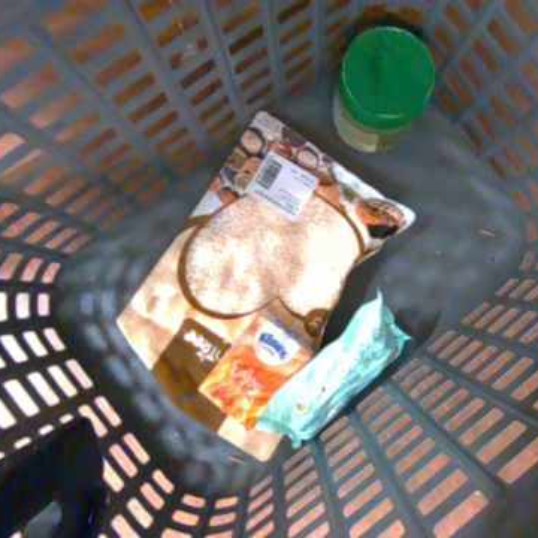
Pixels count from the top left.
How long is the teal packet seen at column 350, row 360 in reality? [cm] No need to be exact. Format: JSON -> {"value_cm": 12}
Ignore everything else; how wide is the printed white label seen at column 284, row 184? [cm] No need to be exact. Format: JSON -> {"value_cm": 5}
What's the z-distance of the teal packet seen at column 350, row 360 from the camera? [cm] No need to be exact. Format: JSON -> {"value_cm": 34}
